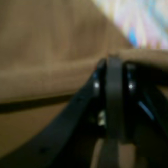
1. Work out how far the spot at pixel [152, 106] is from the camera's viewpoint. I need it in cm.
7.5 cm
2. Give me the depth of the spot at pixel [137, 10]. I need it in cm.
17.8 cm
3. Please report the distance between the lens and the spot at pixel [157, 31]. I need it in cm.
17.0 cm
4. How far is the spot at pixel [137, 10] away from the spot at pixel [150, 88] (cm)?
11.9 cm
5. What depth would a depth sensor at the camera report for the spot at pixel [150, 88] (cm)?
8.7 cm
